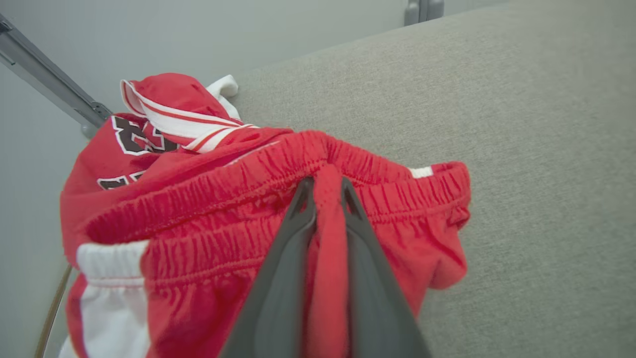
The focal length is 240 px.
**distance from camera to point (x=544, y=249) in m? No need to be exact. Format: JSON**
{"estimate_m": 0.16}

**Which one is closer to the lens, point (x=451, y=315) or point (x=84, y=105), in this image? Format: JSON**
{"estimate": "point (x=451, y=315)"}

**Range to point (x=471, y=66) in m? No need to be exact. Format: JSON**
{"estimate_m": 0.26}

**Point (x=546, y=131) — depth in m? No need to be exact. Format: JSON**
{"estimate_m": 0.20}

